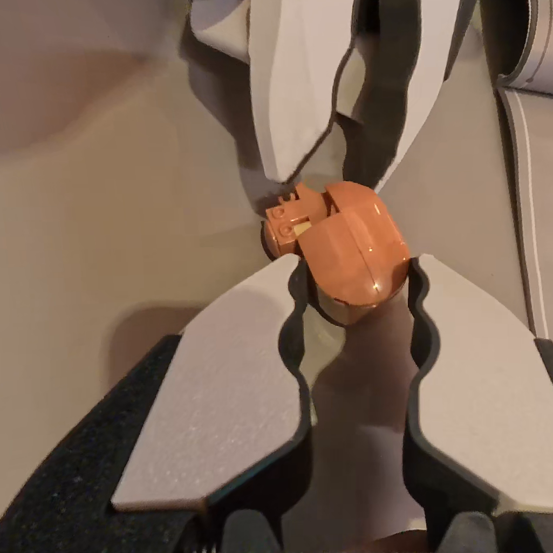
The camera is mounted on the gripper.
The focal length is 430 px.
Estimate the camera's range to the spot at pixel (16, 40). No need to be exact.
Approximately 8in.
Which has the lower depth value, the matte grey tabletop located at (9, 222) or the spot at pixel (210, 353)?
The spot at pixel (210, 353).
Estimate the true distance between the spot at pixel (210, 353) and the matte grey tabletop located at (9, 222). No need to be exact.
Approximately 4in.
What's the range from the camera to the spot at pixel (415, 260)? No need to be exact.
Approximately 5in.
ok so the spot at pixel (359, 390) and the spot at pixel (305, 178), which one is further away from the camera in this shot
The spot at pixel (305, 178).
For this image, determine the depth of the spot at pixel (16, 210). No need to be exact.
Approximately 7in.
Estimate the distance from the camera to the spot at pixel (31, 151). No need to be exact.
Approximately 7in.
